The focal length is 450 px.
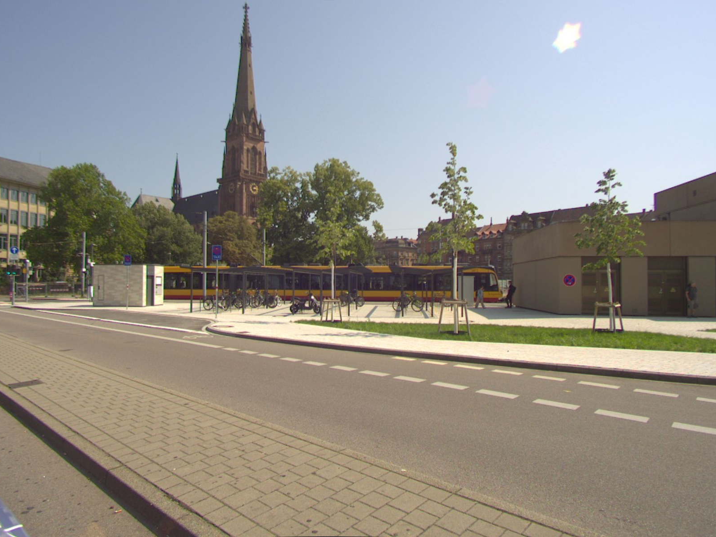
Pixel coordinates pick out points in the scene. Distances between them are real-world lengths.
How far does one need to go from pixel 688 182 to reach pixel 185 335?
29.4 meters

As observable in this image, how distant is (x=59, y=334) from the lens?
46.2 feet

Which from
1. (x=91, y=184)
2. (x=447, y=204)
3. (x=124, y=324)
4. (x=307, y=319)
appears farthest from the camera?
(x=91, y=184)

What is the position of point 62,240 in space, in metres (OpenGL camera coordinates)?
(-47.44, 4.43, -68.98)

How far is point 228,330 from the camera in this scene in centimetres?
1508

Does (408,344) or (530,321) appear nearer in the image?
(408,344)

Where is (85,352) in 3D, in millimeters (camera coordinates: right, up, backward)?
(-6177, -1847, -9782)

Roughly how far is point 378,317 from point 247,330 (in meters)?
10.3

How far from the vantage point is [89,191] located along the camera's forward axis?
69.3 m

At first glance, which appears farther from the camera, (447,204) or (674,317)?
(674,317)

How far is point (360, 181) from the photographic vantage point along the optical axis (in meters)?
70.2

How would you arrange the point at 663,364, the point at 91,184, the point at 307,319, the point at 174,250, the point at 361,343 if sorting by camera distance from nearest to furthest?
the point at 663,364 < the point at 361,343 < the point at 307,319 < the point at 91,184 < the point at 174,250

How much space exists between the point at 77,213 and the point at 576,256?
230ft

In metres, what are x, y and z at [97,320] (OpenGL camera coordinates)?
(-12.74, -2.47, -21.12)

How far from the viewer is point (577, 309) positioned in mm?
22644

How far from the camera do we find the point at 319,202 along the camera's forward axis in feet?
222

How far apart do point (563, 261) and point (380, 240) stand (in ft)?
159

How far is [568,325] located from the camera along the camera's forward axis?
1951 cm

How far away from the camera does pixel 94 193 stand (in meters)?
70.0

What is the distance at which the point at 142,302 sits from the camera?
96.3 feet

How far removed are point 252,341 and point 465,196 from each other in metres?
7.83

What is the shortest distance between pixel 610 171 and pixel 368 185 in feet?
184

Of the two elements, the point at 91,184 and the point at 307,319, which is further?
the point at 91,184
